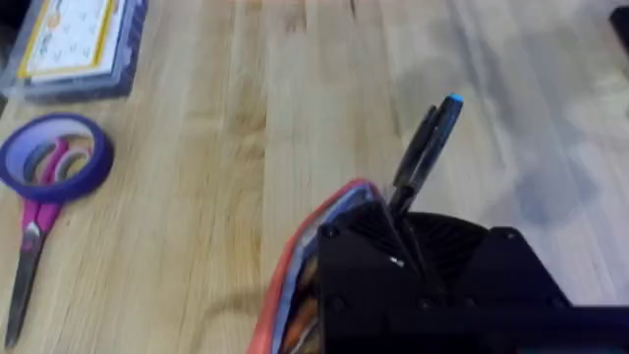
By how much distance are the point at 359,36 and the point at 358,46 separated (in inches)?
0.60

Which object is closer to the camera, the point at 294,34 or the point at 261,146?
the point at 261,146

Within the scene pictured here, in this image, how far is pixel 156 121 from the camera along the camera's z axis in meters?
0.397

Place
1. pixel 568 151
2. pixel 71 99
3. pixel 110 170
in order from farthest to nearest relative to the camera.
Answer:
pixel 71 99, pixel 110 170, pixel 568 151

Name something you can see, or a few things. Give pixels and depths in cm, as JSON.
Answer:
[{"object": "pen", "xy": [425, 152], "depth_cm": 18.6}, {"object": "blue lid", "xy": [74, 44], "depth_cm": 40.7}]

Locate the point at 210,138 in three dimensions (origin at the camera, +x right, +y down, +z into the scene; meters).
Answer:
(-0.107, -0.045, 0.380)

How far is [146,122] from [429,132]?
0.325 metres

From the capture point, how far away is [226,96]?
0.402m

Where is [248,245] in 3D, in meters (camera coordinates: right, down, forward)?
(-0.058, 0.059, 0.325)

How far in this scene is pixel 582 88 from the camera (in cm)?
36.6

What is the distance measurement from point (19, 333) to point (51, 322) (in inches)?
1.07

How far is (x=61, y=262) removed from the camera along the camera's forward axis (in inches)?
13.21

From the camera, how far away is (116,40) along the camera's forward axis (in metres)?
0.405

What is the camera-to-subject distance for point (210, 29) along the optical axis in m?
0.453

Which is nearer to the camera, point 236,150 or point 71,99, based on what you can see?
point 236,150

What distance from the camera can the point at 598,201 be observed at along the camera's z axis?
315 mm

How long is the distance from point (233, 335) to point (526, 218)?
270 millimetres

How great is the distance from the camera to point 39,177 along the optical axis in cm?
36.6
